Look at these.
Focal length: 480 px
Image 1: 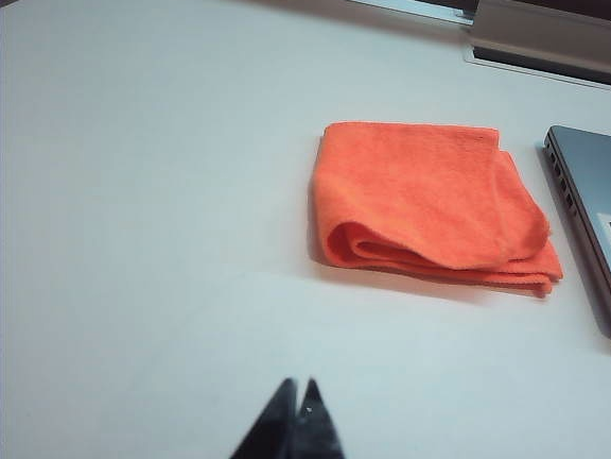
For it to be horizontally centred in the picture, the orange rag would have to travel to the left.
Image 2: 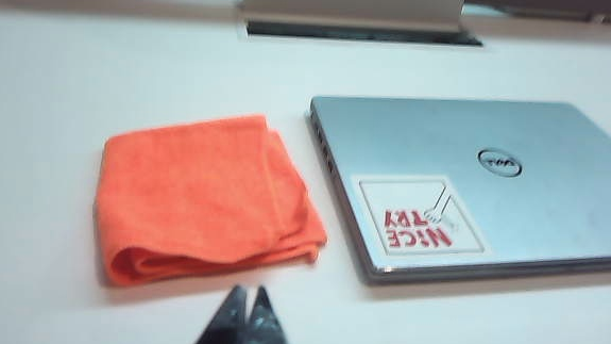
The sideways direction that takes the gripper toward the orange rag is left.
